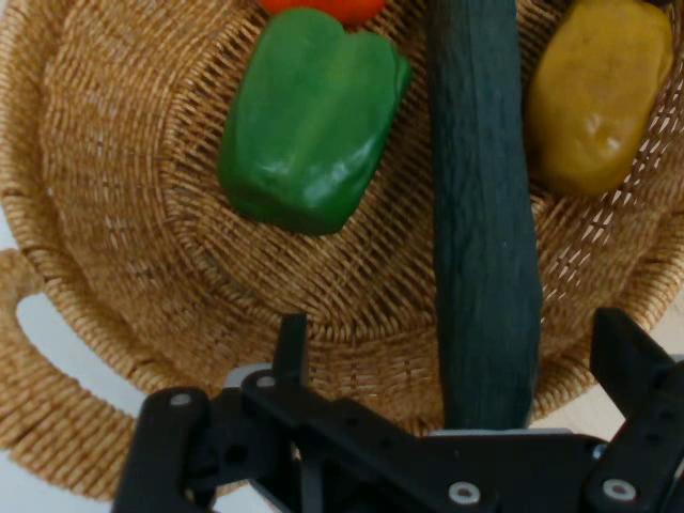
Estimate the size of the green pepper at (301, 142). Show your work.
Physical span ≈ 8.0 cm
Edges: (269, 222), (346, 33)
Span in pixels = sqrt((346 - 269)^2 + (222 - 33)^2) = 204 px
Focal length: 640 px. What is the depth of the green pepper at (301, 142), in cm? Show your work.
Depth = focal length * physical span / span in pixels = 640 * 8.0 / 204 = 25.1 cm
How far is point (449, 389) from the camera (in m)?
0.202
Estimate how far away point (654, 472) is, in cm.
9.7
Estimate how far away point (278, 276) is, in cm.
28.9
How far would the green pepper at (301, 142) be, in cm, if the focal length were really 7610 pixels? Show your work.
Depth = focal length * physical span / span in pixels = 7610 * 8.0 / 204 = 298.4 cm
